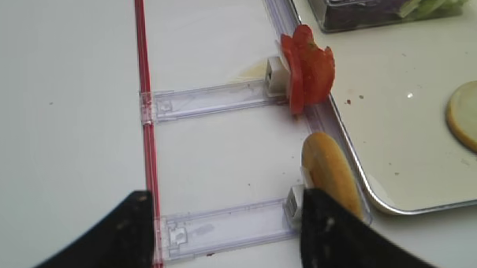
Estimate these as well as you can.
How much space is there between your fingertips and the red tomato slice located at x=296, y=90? 24.9 cm
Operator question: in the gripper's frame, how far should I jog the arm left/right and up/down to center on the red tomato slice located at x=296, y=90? right: 6.6 cm and down: 2.7 cm
